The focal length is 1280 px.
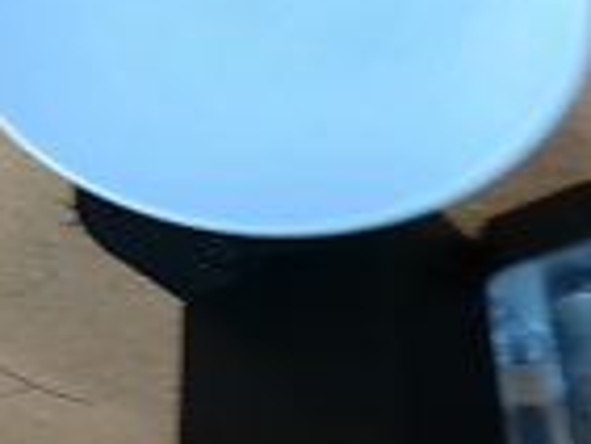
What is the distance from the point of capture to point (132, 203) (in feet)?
0.545

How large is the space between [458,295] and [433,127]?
0.423 m

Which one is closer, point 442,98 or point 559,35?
point 559,35

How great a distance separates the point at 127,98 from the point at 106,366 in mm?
572

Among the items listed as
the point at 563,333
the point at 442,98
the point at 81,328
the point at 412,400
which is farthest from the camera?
the point at 81,328

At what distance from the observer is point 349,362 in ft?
1.753

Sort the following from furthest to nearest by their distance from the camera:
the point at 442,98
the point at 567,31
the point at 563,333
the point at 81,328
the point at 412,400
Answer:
the point at 81,328, the point at 563,333, the point at 412,400, the point at 442,98, the point at 567,31

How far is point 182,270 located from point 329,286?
7.5cm

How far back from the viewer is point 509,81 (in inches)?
6.25

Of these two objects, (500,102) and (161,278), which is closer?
(500,102)

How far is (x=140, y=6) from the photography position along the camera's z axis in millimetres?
182

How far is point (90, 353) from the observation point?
719mm

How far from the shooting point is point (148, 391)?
754 millimetres

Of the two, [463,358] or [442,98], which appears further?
[463,358]

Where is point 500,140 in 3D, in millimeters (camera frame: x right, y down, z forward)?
(25, -10, 159)

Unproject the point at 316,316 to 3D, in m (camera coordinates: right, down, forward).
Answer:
(0.009, 0.041, 0.558)

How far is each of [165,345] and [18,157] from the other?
0.577 feet

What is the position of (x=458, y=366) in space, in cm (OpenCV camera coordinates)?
(6.9, 6.1, 55.9)

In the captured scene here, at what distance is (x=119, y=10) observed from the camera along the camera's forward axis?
7.02 inches

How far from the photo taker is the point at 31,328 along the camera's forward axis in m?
0.696

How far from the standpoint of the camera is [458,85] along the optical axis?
0.552 feet

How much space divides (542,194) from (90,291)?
0.773 ft

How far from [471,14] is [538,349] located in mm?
447
